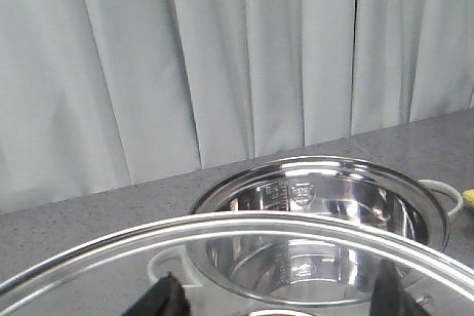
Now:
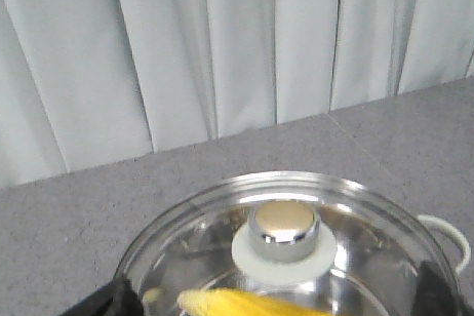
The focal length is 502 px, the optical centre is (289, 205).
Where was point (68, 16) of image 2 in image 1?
[141, 54]
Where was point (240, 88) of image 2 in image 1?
[274, 115]
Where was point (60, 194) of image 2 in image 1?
[126, 200]
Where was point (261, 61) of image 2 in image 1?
[291, 91]
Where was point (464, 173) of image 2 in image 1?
[468, 177]
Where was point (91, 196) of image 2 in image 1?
[152, 200]
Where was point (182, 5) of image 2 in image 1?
[228, 45]
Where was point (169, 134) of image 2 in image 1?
[215, 154]
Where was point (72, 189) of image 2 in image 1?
[136, 196]
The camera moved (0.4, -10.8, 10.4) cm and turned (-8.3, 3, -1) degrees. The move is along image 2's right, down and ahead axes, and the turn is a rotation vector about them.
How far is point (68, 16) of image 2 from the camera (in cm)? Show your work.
Same point in image 1: (141, 54)
Lens distortion: small
Without the rotation = (141, 54) rotated by (8.3, -3, 1) degrees = (106, -36)
Disparity in y = -36 - 16 = -52 px
Pixels from centre = -36 - 205 = -241 px
Depth = (focal length · move down - pixels from centre · move ahead) / disparity = (502 · (-10.8) - (-241) · 10.4) / (-52) = (-5421.6 - (-2506.4)) / (-52) = -2915.2 / (-52) = 56.1 cm
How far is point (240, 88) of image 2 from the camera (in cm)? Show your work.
Same point in image 1: (274, 115)
Lens distortion: small
Without the rotation = (274, 115) rotated by (8.3, -3, 1) degrees = (249, 36)
Disparity in y = 36 - 88 = -52 px
Pixels from centre = 36 - 205 = -169 px
Depth = (focal length · move down - pixels from centre · move ahead) / disparity = (502 · (-10.8) - (-169) · 10.4) / (-52) = (-5421.6 - (-1757.6)) / (-52) = -3664 / (-52) = 70.5 cm
